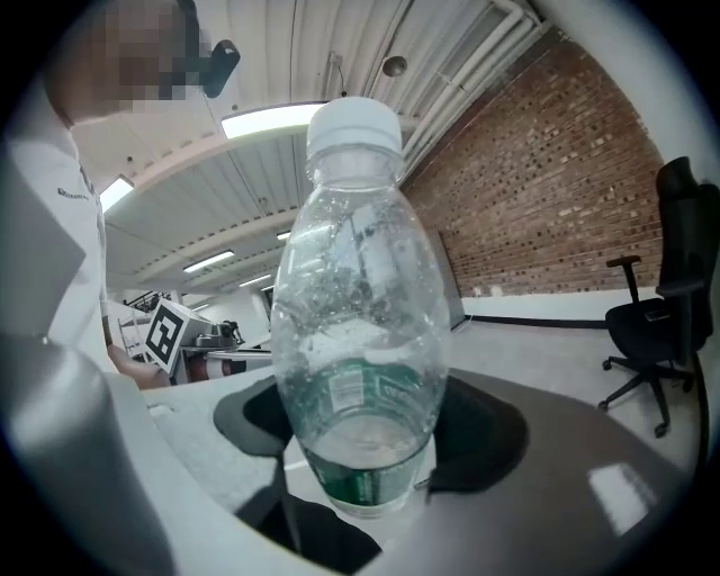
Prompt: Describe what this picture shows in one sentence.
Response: A fisheye view shows a clear plastic bottle with a white cap and green label between dark gripper pads, with a person in white on the left and a brick wall and black office chair on the right.

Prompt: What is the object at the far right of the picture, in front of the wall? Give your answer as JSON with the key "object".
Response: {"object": "black office chair with armrests and wheels"}

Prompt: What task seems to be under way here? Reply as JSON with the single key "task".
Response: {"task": "gripping and holding a plastic bottle"}

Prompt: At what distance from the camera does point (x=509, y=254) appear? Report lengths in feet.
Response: 5.0

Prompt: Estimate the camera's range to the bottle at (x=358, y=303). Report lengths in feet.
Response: 0.2

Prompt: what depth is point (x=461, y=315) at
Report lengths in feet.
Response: 7.6

